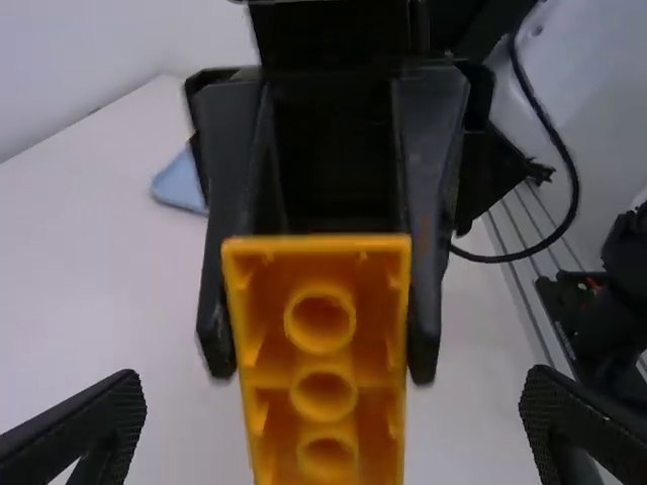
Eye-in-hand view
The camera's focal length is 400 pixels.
the paler yellow block near column 317, row 302 in-plane fingertip correction ... Left 0.1 inches; up 1.2 inches.
